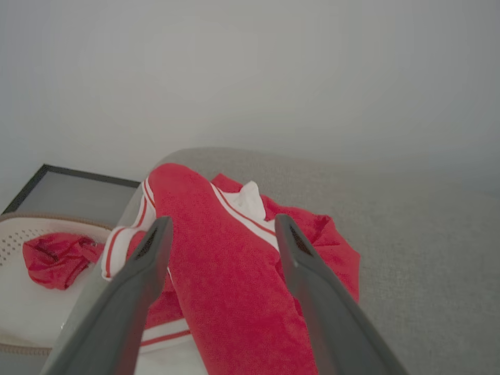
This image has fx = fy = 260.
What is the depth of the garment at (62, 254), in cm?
55.3
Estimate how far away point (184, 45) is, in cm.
44.0
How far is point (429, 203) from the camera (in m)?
0.333
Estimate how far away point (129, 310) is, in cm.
6.8
